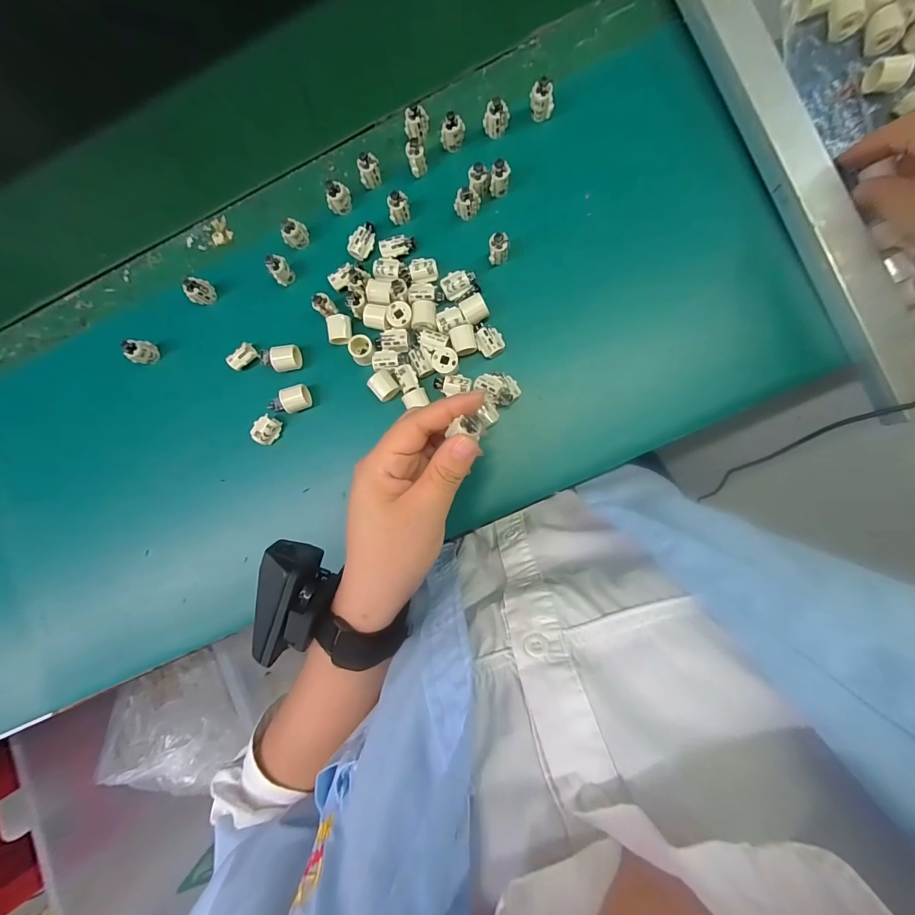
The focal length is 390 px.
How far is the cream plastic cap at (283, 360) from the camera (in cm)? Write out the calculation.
Edges: (268, 359), (303, 359)
Actual size ≈ 2.8 cm
Size in pixels = 303 - 268 = 35 px
Depth = focal length · actual size / size in pixels = 390 · 2.8 / 35 = 31.2 cm
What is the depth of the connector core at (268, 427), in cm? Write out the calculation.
Edges: (274, 416), (259, 444)
Actual size ≈ 2.6 cm
Size in pixels = √((274 - 259)² + (444 - 416)²) = 32 px
Depth = focal length · actual size / size in pixels = 390 · 2.6 / 32 = 31.7 cm
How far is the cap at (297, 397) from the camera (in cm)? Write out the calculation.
Edges: (279, 404), (311, 394)
Actual size ≈ 2.7 cm
Size in pixels = √((311 - 279)² + (404 - 394)²) = 34 px
Depth = focal length · actual size / size in pixels = 390 · 2.7 / 34 = 31.0 cm
